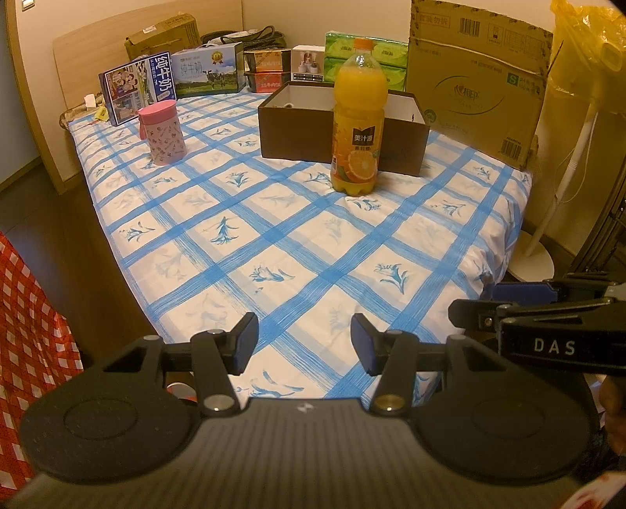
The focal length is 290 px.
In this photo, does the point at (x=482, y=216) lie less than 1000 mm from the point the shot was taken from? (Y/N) Y
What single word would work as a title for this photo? Tabletop
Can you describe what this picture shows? A robot gripper faces a table with a blue and white patterned cloth, holding a bottle of orange drink, a pink lidded container and several boxes.
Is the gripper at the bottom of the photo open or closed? It is open
